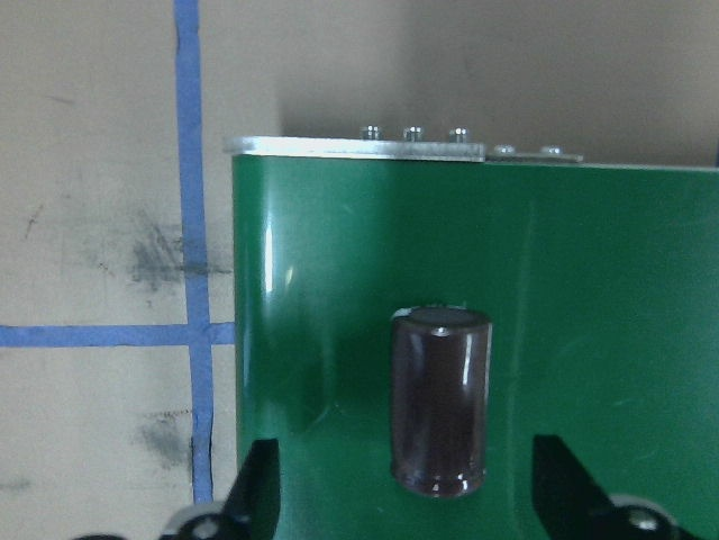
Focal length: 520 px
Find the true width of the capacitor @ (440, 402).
3.2 cm
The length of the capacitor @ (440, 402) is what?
6.2 cm
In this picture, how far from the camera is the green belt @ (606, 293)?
17.8 cm
